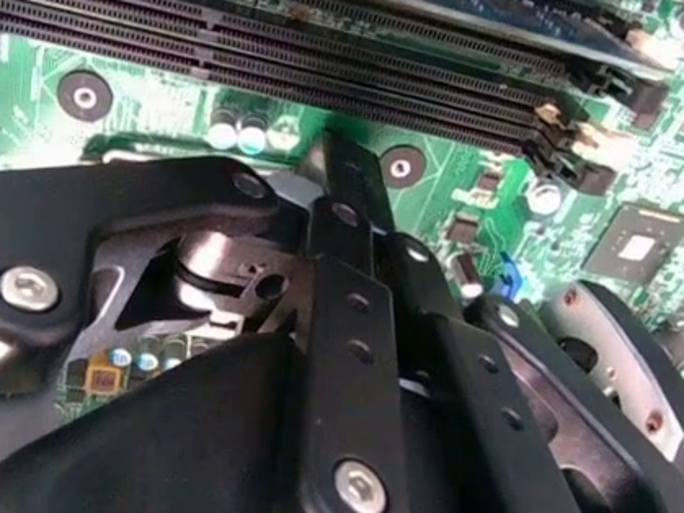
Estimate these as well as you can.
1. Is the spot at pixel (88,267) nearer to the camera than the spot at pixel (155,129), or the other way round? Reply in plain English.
The spot at pixel (88,267) is the nearer one.
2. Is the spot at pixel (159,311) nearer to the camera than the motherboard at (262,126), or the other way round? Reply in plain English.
The spot at pixel (159,311) is the nearer one.
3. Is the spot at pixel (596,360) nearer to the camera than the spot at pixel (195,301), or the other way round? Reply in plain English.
The spot at pixel (195,301) is the nearer one.
